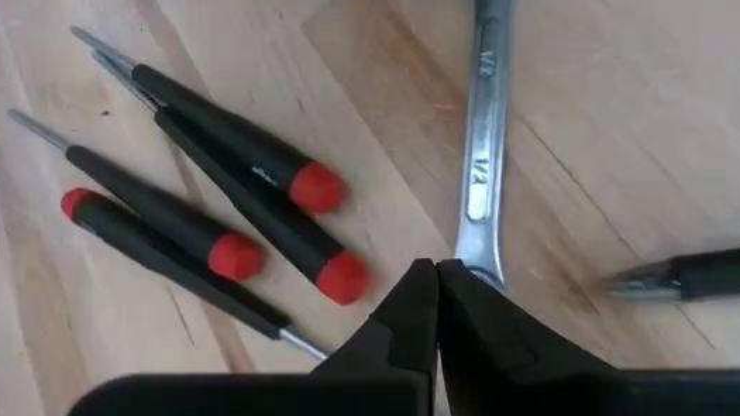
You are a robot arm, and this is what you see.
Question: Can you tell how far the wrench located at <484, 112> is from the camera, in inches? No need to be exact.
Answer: 5in

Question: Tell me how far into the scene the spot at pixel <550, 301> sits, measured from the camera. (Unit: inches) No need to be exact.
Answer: 5in

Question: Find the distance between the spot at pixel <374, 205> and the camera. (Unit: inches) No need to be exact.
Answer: 6in

